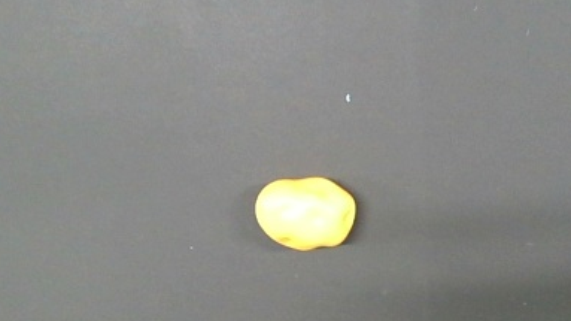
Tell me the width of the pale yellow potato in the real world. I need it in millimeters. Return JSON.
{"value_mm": 92}
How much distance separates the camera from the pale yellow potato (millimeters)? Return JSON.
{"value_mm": 525}
